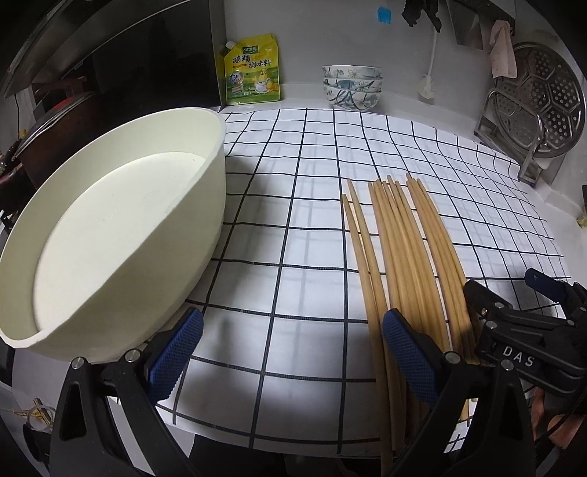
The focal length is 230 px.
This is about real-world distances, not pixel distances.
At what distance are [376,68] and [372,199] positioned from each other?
29.1cm

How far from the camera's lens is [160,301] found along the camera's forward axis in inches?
4.19

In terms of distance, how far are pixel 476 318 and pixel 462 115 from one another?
22.80 inches

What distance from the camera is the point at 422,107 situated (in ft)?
1.35

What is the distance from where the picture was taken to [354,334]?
131 mm

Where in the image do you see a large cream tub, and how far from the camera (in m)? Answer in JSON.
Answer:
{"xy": [110, 235], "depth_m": 0.156}

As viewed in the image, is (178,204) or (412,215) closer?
(178,204)

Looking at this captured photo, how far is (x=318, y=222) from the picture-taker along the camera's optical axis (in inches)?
7.61

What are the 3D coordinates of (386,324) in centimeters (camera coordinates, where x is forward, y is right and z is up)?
(10.7, 4.9, -4.1)

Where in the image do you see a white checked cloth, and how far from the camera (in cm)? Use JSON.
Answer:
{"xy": [301, 206], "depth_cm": 20.6}

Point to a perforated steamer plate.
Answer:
(539, 103)

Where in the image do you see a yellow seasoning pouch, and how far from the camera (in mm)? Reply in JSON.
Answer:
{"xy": [253, 70], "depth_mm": 388}

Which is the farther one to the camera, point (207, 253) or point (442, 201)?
point (442, 201)

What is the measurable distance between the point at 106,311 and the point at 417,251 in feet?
0.69

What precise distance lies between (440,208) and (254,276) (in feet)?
0.68

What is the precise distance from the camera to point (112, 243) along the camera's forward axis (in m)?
0.15

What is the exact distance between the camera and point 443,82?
1.142ft

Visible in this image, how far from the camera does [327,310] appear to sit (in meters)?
0.14

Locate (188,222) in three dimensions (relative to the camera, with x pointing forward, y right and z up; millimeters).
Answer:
(104, -53, 12)

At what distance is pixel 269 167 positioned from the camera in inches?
9.79

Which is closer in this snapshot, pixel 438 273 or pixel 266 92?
pixel 438 273
